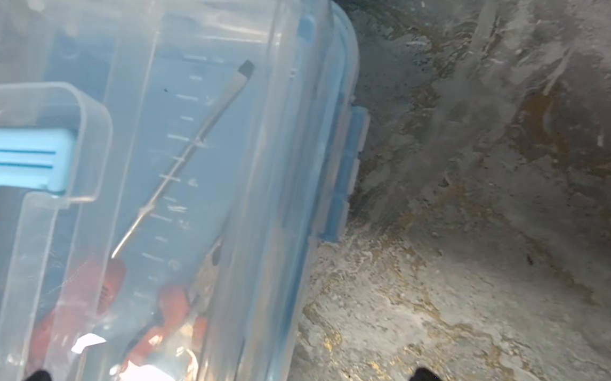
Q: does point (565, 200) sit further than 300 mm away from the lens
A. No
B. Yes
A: A
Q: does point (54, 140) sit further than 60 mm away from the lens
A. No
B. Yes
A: B
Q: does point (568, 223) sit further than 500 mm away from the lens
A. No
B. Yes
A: A
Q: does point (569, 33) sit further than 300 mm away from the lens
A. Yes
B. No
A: B
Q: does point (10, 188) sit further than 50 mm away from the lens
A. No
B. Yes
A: B
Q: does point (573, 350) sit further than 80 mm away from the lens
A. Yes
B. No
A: A
